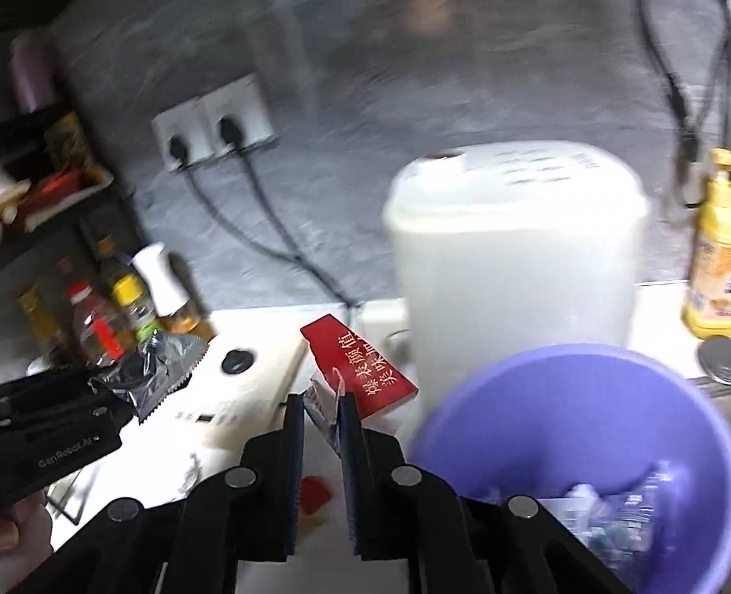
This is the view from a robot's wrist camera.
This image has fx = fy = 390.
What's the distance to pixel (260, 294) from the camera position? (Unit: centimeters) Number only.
58.0
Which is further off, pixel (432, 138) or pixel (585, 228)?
pixel (432, 138)
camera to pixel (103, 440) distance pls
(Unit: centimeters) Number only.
11.9
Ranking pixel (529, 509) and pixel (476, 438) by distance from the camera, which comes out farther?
pixel (476, 438)
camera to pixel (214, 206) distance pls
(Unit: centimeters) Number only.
50.8
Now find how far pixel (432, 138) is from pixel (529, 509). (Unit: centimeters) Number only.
40.9
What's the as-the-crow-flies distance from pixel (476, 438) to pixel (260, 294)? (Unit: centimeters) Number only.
43.5
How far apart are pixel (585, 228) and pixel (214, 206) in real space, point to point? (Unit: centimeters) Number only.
47.2
